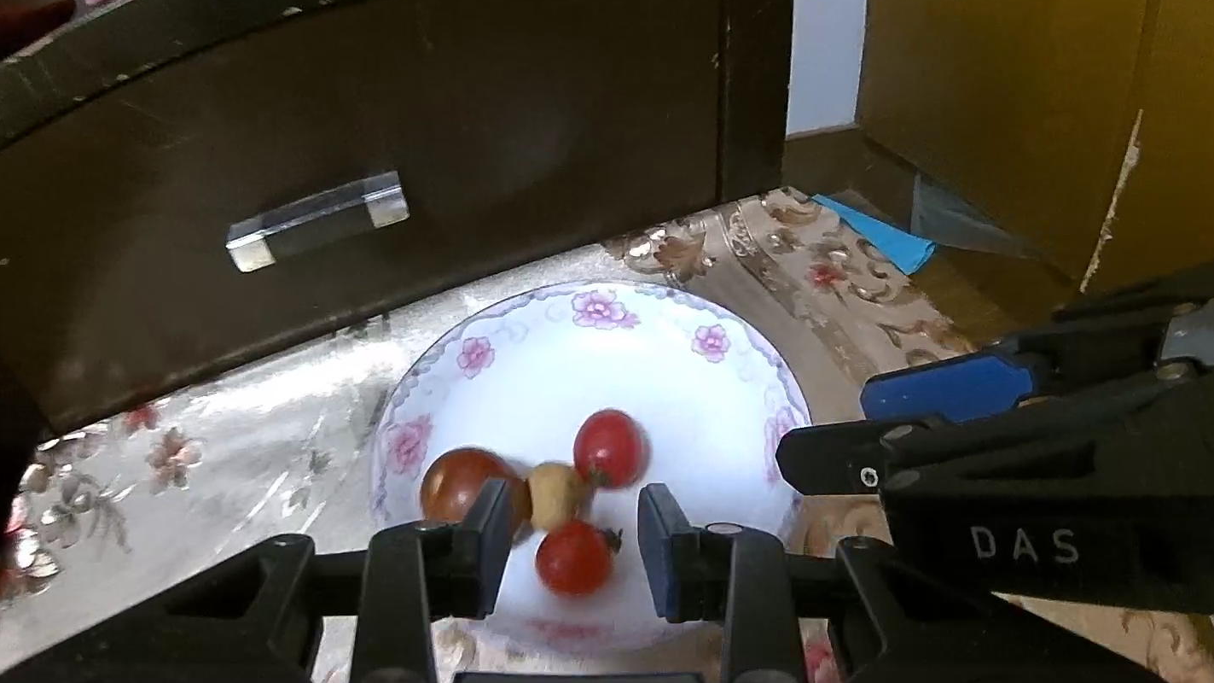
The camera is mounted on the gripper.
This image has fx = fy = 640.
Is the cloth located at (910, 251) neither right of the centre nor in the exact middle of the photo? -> No
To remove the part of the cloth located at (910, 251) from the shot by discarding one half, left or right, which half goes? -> Right
